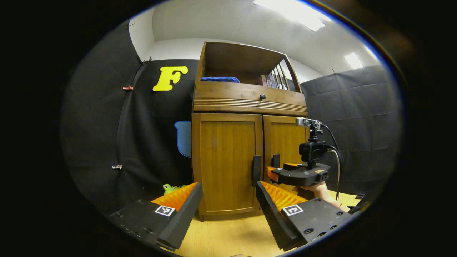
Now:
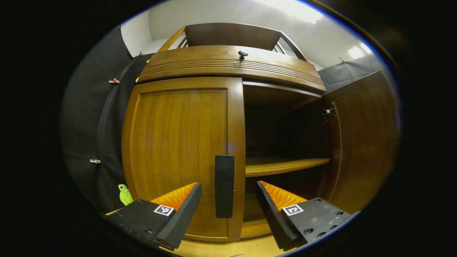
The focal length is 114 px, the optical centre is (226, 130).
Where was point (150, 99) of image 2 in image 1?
[210, 126]
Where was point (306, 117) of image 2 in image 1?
hidden
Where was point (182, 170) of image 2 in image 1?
[235, 164]
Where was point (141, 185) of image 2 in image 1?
[206, 177]
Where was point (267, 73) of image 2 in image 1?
[276, 110]
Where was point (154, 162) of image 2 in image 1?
[218, 162]
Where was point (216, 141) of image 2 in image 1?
[251, 148]
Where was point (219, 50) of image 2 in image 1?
[246, 91]
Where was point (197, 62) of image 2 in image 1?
[236, 101]
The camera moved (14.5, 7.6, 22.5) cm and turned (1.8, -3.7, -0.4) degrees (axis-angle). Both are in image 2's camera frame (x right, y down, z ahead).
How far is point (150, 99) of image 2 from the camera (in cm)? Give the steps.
In image 1: (210, 126)
Lens distortion: too large to triangulate
Depth ≈ 21.4 cm
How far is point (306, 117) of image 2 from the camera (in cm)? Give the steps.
In image 1: hidden, so can't triangulate
Depth ≈ 36.0 cm
